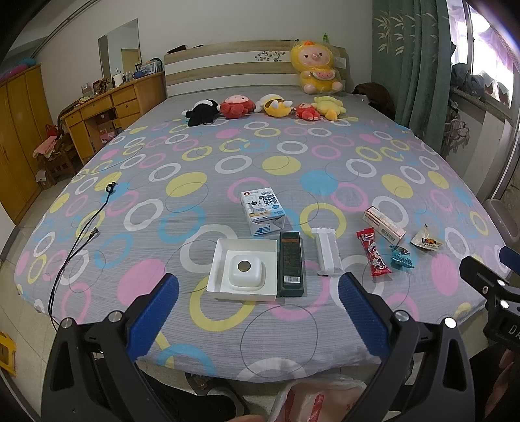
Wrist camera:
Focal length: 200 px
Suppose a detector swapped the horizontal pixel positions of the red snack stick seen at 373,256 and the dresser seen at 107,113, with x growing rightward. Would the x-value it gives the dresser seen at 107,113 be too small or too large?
too large
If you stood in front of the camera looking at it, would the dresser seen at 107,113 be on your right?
yes
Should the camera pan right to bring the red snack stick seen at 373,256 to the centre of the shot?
yes
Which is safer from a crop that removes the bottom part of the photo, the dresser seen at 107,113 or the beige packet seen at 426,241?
the dresser
